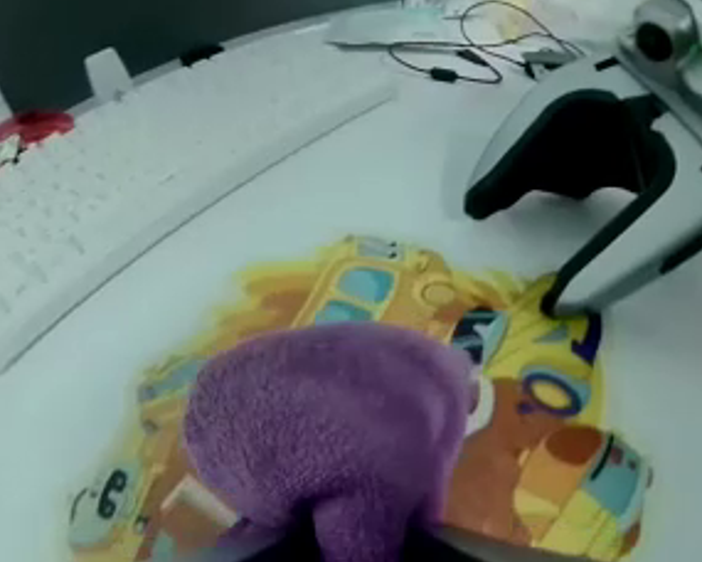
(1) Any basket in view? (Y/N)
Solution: N
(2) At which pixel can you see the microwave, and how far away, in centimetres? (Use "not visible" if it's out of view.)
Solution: not visible
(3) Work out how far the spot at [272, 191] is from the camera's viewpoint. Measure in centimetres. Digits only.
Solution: 23.1
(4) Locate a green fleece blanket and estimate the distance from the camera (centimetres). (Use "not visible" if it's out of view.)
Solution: not visible
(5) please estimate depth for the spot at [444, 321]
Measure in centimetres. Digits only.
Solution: 16.3
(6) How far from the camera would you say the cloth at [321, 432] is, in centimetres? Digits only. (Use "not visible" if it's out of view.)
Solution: 8.9
